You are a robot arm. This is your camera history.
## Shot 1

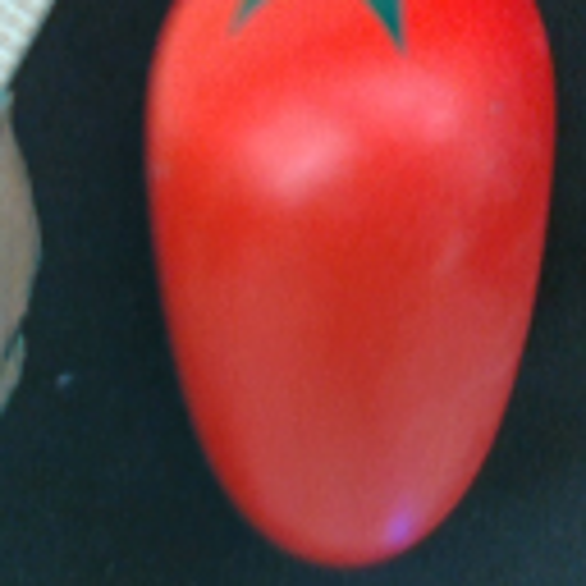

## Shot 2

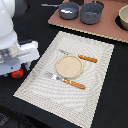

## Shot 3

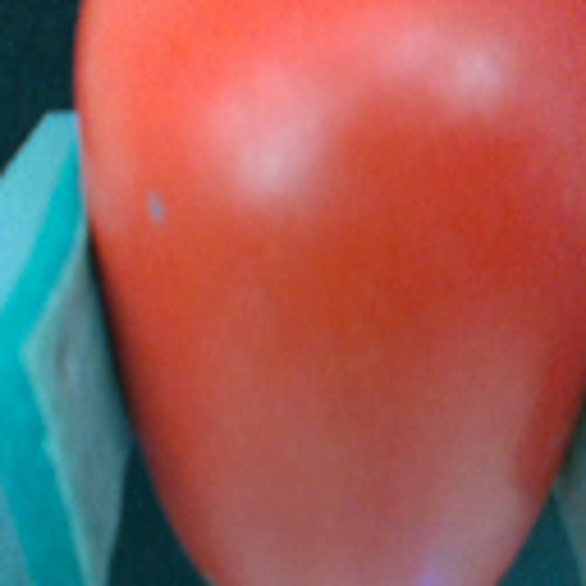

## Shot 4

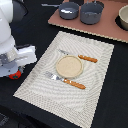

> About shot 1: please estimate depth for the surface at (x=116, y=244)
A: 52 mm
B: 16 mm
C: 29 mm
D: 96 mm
D
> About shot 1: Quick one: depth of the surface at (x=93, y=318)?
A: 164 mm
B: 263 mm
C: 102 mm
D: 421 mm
C
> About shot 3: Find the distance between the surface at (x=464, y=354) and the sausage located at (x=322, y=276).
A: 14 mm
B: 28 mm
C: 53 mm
A
